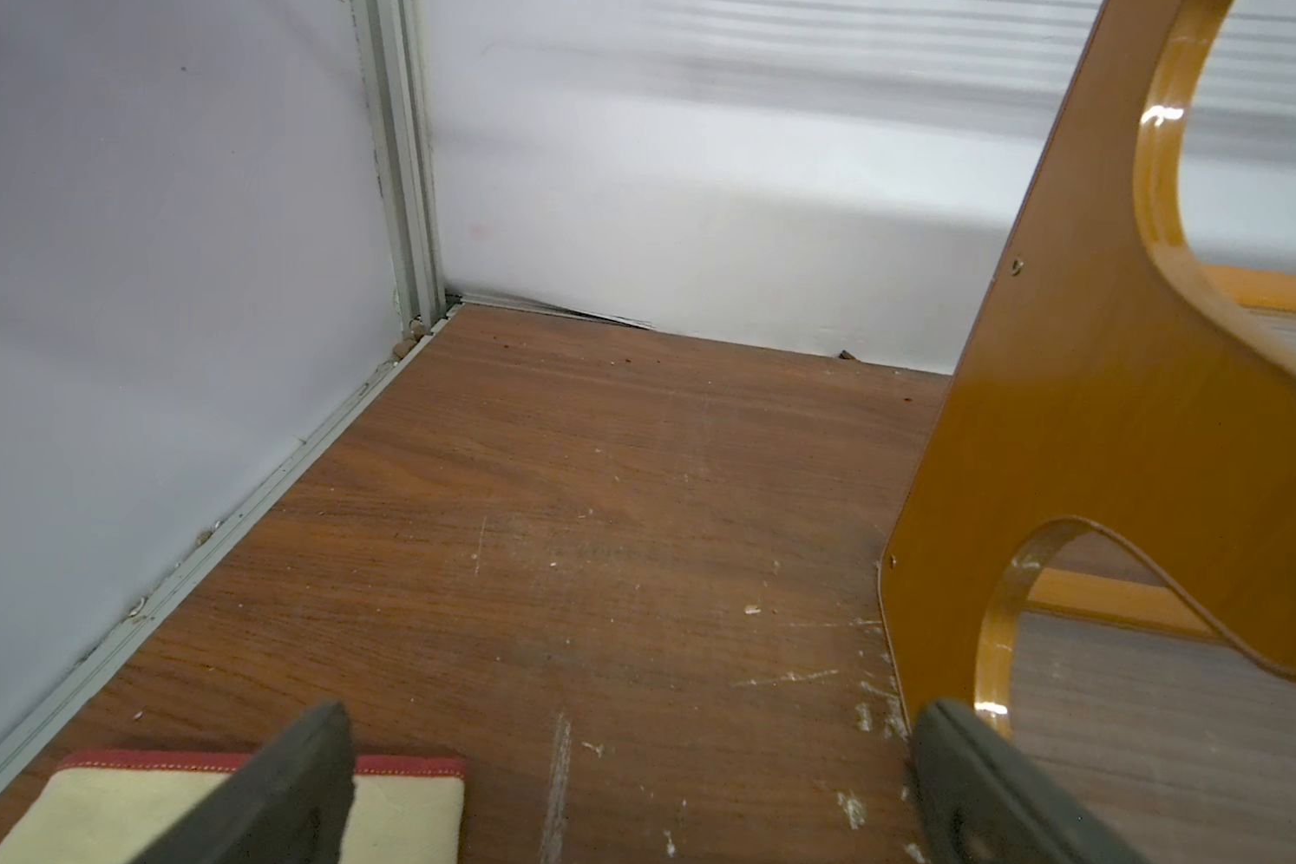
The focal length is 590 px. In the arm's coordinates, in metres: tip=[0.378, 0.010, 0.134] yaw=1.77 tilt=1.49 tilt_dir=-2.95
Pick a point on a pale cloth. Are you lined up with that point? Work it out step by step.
Pale cloth: pixel (409, 822)
Where the gripper would land if it went straight down: below the image
Offset right in the image: about -0.063 m
Offset up in the image: about 0.038 m
Image right, in the arm's axes = (cos(yaw), sin(yaw)) = (cos(1.77), sin(1.77)) = (-0.198, 0.980)
Image up, in the arm's axes = (-sin(yaw), cos(yaw)) = (-0.980, -0.198)
Move = offset right * image right + offset up * image up = -0.063 * (-0.198, 0.980) + 0.038 * (-0.980, -0.198) = (-0.025, -0.069) m
Target = tip + move = (0.378, 0.010) + (-0.025, -0.069) = (0.353, -0.059) m
Distance to move = sqrt((-0.025)^2 + (-0.069)^2) = 0.073 m
Lined up (within 0.02 m)? 0.073 >= 0.02, so no
